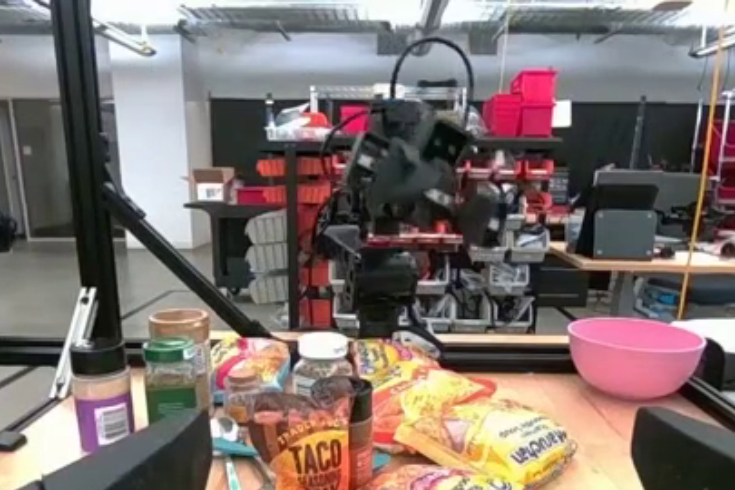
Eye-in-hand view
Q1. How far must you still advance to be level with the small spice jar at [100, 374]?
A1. 13.6 inches.

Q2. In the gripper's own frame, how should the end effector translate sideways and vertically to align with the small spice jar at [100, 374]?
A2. Left: 9.0 inches, down: 5.9 inches.

